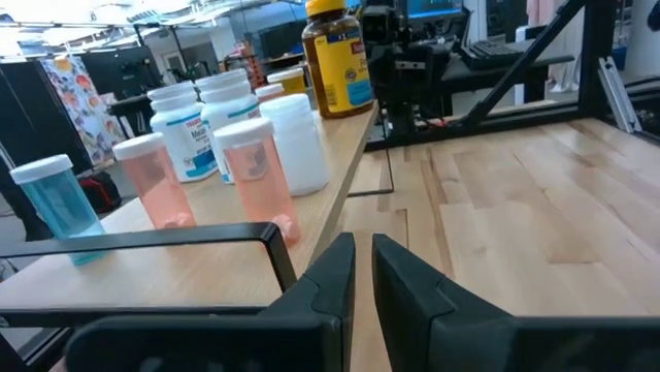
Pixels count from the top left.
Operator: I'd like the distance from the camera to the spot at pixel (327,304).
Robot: Depth: 62 mm.
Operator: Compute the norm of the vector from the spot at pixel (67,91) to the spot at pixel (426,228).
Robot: They're about 4903 mm apart.
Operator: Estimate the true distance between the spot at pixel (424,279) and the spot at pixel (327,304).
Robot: Estimated: 23 mm.
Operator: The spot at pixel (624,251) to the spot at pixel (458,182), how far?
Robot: I'd say 174 mm.
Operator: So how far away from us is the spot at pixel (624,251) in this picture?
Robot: That's 253 mm.
